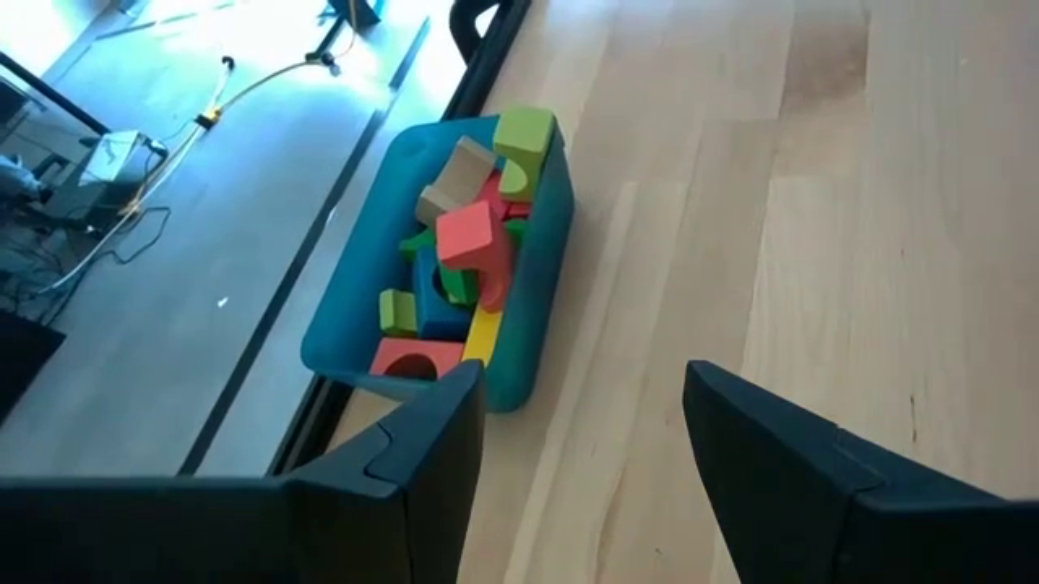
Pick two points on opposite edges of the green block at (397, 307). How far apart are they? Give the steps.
Physical size: about 3.0 cm
Edge pixels: (397, 291), (397, 336)
Size in the image = 336 - 291 = 45 px
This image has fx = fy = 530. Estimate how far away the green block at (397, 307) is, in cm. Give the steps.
Depth = focal length * physical size / size in the image = 530 * 3.0 / 45 = 35.3 cm
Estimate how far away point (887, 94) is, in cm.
32.0
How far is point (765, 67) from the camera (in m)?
0.37
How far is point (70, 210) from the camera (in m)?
2.49
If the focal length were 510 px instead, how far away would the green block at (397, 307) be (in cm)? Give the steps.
Depth = focal length * physical size / size in the image = 510 * 3.0 / 45 = 34.0 cm
